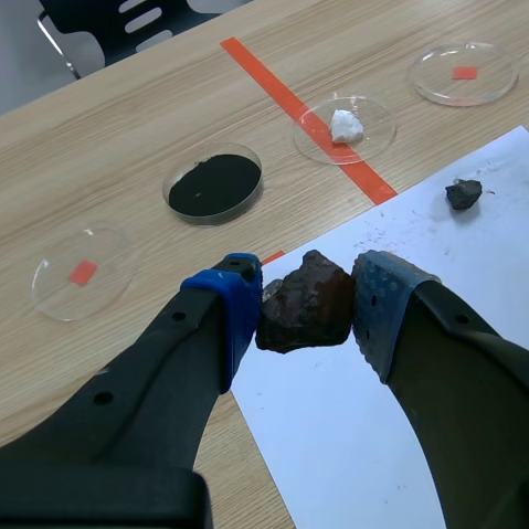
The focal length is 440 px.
For my lab report, what is the width of the dark brown mineral at column 306, row 314? Answer: Maybe 27 mm.
Depth reading at the dark brown mineral at column 306, row 314? Answer: The dark brown mineral at column 306, row 314 sits about 137 mm away.
